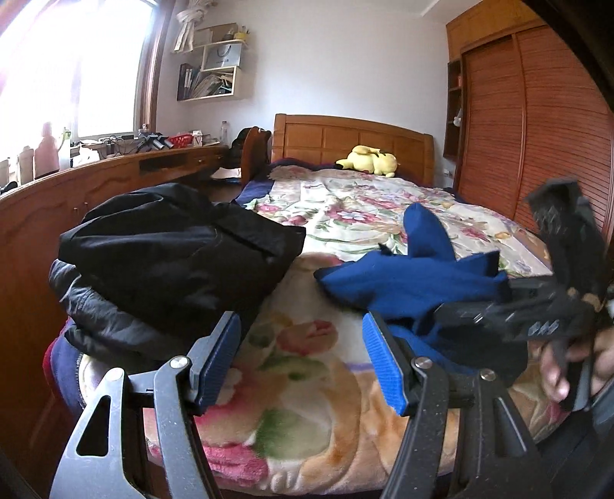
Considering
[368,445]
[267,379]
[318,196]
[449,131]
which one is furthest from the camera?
[449,131]

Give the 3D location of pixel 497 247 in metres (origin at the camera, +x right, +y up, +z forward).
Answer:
(0.731, 0.038, 0.662)

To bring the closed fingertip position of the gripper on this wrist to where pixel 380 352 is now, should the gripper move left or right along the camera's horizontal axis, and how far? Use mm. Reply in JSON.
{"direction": "right", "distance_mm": 32}

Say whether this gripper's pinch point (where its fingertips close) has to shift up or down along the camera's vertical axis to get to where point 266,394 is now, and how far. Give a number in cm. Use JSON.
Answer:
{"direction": "down", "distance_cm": 10.0}

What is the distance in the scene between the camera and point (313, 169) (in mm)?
1629

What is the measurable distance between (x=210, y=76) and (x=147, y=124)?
69.1cm

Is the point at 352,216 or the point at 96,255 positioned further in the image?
the point at 352,216

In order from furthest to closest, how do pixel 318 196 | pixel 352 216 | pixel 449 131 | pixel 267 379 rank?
1. pixel 449 131
2. pixel 318 196
3. pixel 352 216
4. pixel 267 379

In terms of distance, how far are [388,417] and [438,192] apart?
1803 mm

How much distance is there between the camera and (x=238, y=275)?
23.0 centimetres

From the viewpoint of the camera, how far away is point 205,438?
0.149 meters

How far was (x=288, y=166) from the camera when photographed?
1642 mm

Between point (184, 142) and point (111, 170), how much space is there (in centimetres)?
92.6

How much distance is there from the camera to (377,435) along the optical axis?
0.164m

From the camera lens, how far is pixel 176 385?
0.060 m

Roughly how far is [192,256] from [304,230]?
1.009 ft

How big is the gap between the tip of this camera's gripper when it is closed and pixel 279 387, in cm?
13.1

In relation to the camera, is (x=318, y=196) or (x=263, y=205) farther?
(x=318, y=196)

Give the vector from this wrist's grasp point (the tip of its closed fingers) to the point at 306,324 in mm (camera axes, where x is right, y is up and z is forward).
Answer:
(7, -55, 179)

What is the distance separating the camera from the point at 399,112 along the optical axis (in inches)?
66.81

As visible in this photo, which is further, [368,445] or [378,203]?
[378,203]

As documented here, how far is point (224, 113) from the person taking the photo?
1.749 m

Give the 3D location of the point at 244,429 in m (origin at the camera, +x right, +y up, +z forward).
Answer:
(-0.050, -0.152, 0.166)

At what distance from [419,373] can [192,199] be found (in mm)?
332

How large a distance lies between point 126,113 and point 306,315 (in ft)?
5.916

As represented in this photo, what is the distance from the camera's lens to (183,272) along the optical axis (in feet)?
0.598

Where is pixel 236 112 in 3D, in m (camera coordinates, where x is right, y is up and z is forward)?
(-0.559, 1.266, 1.748)
